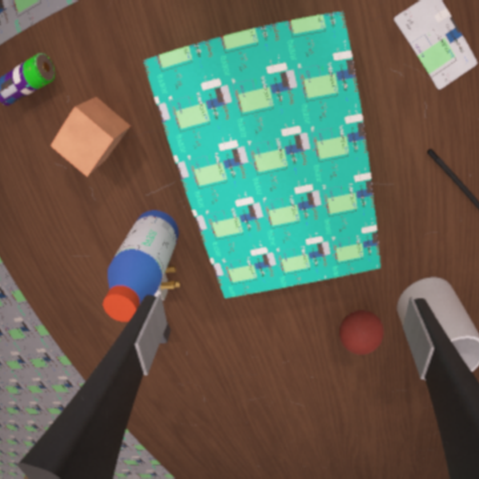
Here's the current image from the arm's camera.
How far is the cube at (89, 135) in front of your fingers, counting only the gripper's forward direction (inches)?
7.5 in
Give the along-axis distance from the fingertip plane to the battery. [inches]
7.9 in
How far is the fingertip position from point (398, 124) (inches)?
11.0 in
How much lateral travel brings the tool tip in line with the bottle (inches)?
left by 5.1 in
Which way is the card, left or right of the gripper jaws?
right
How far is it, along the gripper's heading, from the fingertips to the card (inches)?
9.8 in
